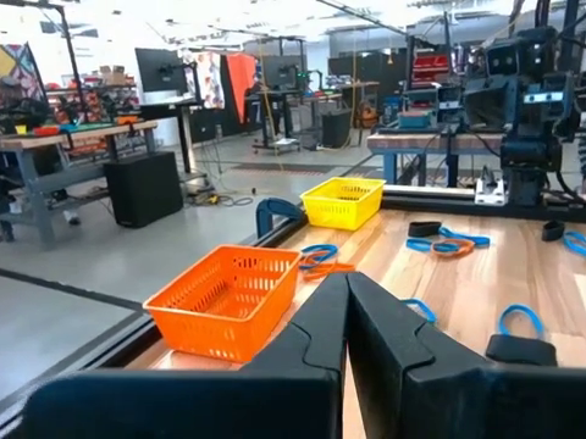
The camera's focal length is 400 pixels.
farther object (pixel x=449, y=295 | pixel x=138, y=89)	pixel x=138, y=89
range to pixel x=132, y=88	4.1 m
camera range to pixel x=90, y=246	3.2 m
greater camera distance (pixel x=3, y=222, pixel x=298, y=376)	pixel x=3, y=222
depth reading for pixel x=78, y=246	3.2 m
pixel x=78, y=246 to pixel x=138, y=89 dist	1.6 m
